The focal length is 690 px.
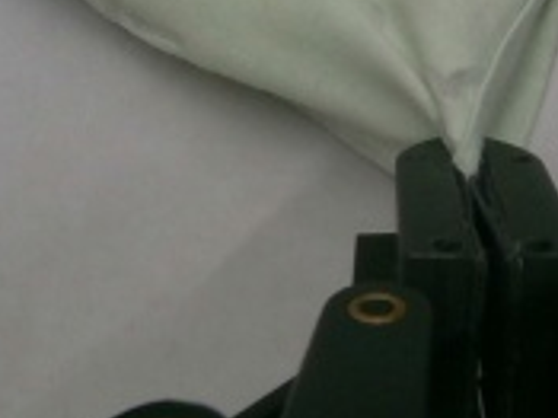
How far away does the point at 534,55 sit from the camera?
11.3 centimetres

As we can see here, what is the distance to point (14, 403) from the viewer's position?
113 mm

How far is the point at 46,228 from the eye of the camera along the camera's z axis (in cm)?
12.3

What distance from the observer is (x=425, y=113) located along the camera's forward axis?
3.72 inches

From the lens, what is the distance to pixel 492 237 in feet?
0.262

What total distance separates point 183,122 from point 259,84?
0.013m

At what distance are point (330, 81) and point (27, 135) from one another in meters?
0.060

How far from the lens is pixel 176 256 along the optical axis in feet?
0.391

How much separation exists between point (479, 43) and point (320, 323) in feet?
0.166

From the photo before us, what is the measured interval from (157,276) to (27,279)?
0.021m

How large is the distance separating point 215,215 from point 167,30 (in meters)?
0.029

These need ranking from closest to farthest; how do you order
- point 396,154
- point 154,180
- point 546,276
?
point 546,276
point 396,154
point 154,180

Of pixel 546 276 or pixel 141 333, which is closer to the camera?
pixel 546 276

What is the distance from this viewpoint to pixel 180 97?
10.7 centimetres

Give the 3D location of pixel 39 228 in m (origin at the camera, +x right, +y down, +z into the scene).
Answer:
(-0.039, 0.003, 0.123)

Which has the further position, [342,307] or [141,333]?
[141,333]

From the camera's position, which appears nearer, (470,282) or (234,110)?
(470,282)

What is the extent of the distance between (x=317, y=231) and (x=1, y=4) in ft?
0.263

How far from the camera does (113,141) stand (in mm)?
128

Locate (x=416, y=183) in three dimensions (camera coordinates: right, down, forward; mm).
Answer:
(18, -3, 88)

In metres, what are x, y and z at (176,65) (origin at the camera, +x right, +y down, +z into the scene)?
(-0.015, -0.022, 0.110)

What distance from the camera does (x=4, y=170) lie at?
12.8 centimetres

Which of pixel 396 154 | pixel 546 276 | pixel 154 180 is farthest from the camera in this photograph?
pixel 154 180
